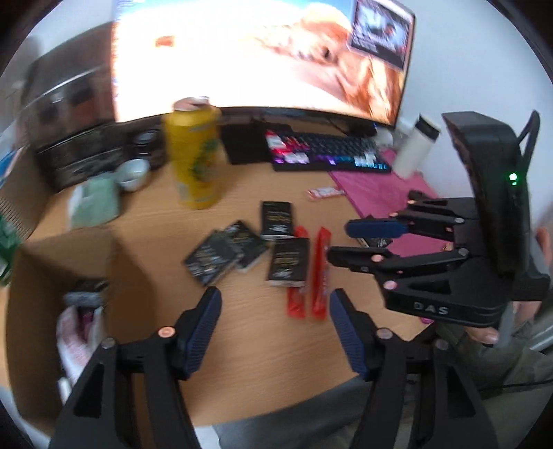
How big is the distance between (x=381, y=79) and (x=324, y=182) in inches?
10.19

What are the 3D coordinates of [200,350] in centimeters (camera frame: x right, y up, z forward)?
(-3.2, -5.0, 7.9)

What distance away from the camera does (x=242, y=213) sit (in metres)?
0.324

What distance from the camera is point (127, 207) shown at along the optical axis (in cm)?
29.3

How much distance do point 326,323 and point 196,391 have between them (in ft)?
0.585

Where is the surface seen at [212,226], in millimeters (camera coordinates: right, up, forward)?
(-90, 12, 302)

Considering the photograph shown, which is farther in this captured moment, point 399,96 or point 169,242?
point 399,96

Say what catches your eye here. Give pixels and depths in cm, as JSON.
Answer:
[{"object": "tall yellow can", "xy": [194, 155], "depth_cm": 22.7}, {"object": "lit keyboard", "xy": [328, 155], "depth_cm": 41.7}, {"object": "white bottle", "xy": [415, 145], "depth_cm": 38.4}, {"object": "pink mat", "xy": [373, 193], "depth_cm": 40.6}, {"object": "green packet", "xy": [93, 204], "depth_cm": 25.5}, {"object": "small pink wrapper", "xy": [325, 192], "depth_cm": 37.0}]

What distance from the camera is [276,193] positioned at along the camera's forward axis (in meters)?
0.361

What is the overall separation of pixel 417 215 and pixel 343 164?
30.1cm

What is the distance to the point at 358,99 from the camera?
322mm

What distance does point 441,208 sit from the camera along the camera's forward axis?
141mm

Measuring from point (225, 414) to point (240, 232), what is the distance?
230mm

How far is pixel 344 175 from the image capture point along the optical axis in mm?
421

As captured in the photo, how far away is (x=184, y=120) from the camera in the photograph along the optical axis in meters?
0.190

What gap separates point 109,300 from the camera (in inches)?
4.47

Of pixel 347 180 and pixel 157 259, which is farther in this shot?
pixel 347 180

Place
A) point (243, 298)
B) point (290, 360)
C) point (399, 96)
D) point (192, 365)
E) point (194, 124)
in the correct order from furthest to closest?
point (399, 96) → point (243, 298) → point (290, 360) → point (194, 124) → point (192, 365)
